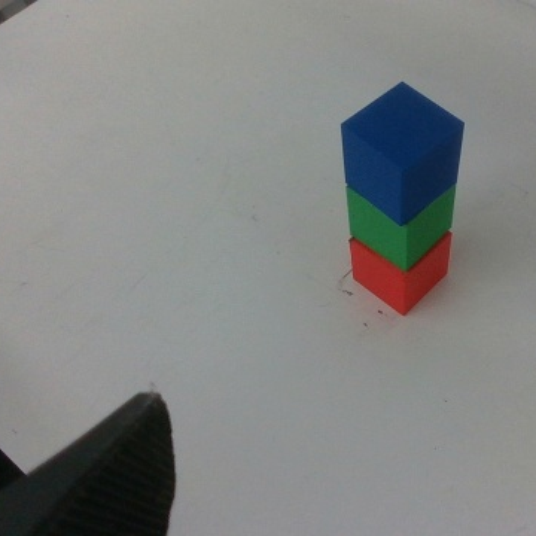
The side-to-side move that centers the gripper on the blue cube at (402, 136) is 28 mm to the right.
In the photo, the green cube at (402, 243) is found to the right of the gripper.
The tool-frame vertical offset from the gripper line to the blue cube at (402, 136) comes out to 15 mm up.
